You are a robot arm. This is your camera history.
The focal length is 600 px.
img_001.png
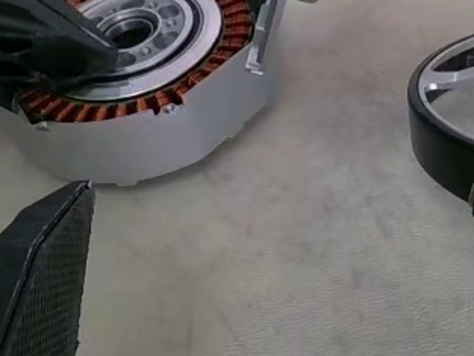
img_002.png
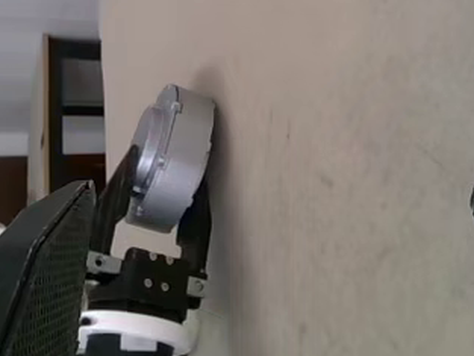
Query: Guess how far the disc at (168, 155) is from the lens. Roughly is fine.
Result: Its depth is about 33 centimetres.
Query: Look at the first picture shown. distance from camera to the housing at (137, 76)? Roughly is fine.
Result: That's 16 centimetres.
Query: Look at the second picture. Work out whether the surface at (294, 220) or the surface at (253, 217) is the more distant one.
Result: The surface at (253, 217) is the farther one.
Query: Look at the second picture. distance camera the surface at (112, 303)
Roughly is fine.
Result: About 32 centimetres from the camera.
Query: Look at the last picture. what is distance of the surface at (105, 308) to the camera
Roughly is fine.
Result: The camera is 32 centimetres from the surface at (105, 308).
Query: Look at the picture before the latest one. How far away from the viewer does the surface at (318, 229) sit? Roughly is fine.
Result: Maybe 15 centimetres.
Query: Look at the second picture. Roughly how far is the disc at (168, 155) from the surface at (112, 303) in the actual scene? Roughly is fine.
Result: 8 centimetres or so.
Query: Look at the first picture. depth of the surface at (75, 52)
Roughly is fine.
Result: The depth is 15 centimetres.
